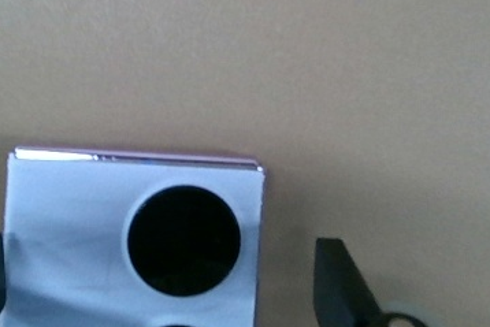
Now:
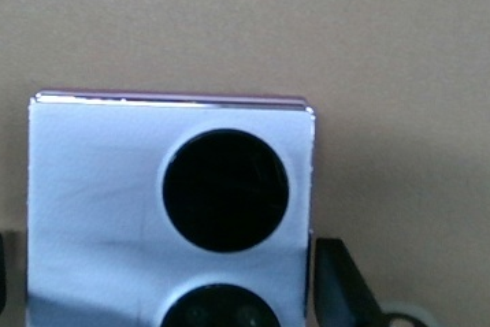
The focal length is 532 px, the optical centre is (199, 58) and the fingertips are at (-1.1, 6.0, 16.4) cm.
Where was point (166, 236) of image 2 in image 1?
[129, 282]
